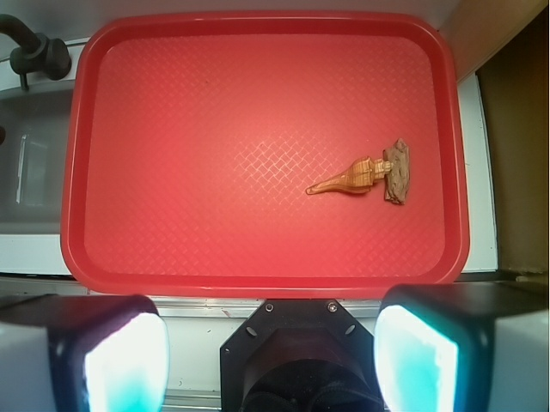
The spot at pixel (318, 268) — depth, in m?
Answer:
0.272 m
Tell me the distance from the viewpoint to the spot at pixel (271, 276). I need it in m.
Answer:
0.272 m
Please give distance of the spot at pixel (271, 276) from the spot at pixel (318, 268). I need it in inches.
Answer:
1.8 in
